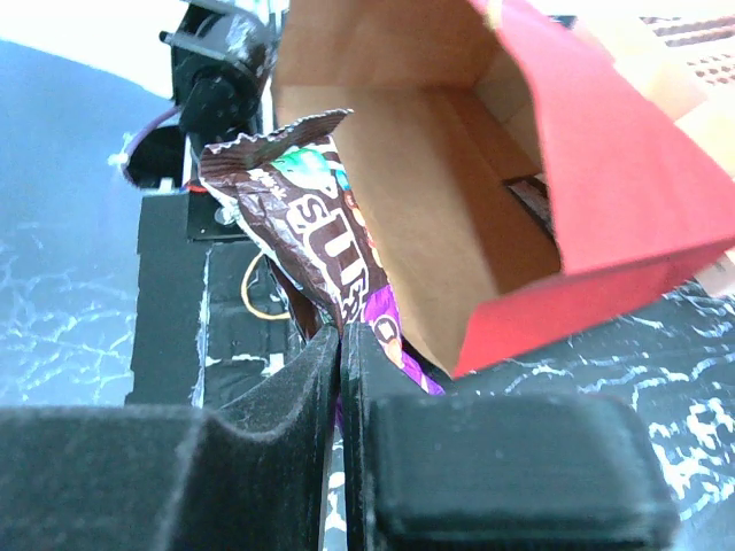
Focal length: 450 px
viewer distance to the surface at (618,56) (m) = 0.477
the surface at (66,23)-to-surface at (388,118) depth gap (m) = 0.149
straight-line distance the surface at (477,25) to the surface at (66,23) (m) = 0.357
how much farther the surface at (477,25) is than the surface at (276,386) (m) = 0.359
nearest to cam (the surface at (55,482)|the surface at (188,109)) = surface at (55,482)
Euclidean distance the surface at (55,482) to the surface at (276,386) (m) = 0.060
